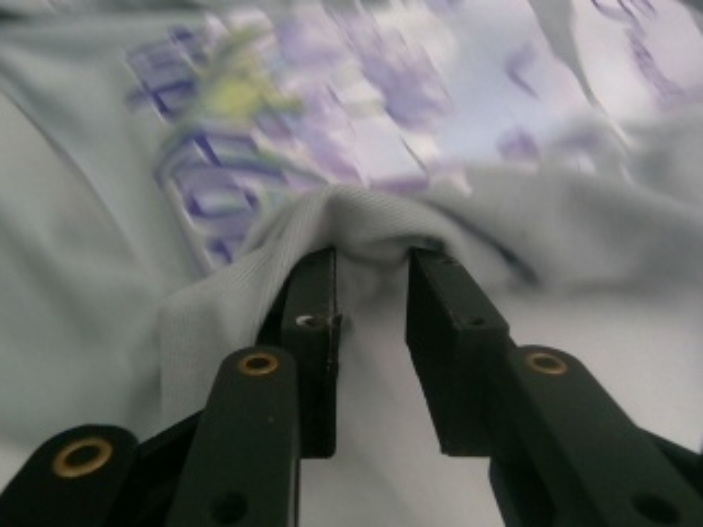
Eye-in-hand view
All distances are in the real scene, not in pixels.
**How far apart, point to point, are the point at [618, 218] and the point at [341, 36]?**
14.1 cm

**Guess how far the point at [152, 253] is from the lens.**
16.2 cm

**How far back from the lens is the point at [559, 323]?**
15.4 cm

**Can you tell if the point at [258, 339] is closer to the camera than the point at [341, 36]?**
yes

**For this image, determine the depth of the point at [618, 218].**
15.0 cm

